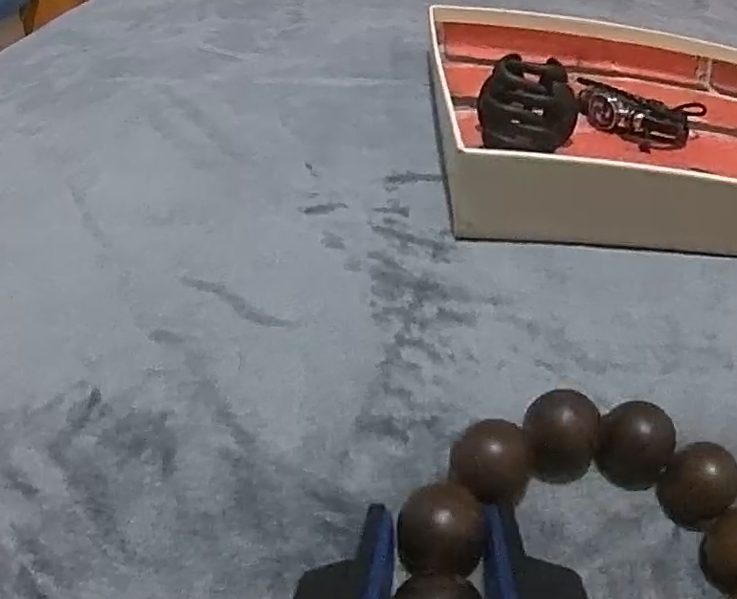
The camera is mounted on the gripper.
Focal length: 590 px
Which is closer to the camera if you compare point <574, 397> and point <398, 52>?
Point <574, 397>
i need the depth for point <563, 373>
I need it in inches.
6.2 inches
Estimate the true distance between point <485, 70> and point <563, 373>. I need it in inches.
10.2 inches
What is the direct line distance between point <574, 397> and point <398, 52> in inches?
12.1 inches
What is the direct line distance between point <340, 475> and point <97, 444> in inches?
2.6 inches
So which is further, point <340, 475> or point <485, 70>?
Point <485, 70>
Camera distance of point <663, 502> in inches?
4.8 inches
